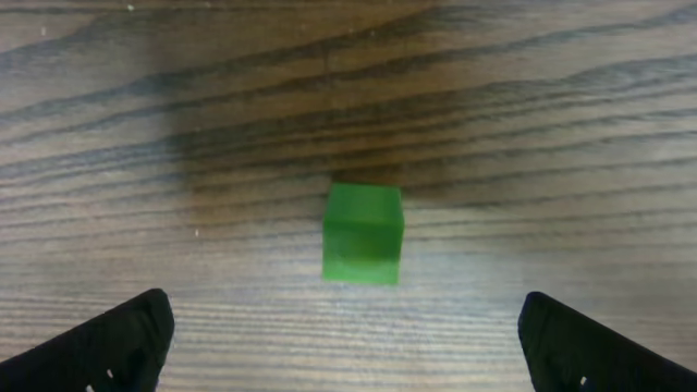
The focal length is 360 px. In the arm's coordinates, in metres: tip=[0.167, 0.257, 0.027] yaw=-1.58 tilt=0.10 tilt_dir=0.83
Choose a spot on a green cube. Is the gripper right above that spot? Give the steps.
Green cube: pixel (364, 218)
Going straight down, the gripper lands at: (353, 265)
Gap right in the image ≈ 0.003 m
Gap up in the image ≈ 0.016 m
Image right, in the arm's axes = (cos(yaw), sin(yaw)) = (cos(-1.58), sin(-1.58)) = (-0.009, -1.000)
Image up, in the arm's axes = (-sin(yaw), cos(yaw)) = (1.000, -0.009)
Move = gap right × image right + gap up × image up = 0.003 × (-0.009, -1.000) + 0.016 × (1.000, -0.009) = (0.016, -0.003) m
Goal = tip + move = (0.167, 0.257) + (0.016, -0.003) = (0.183, 0.254) m
Distance to move = √(0.016² + (-0.003)²) = 0.016 m
Lined up (within 0.02 m)? 0.016 < 0.02, so yes
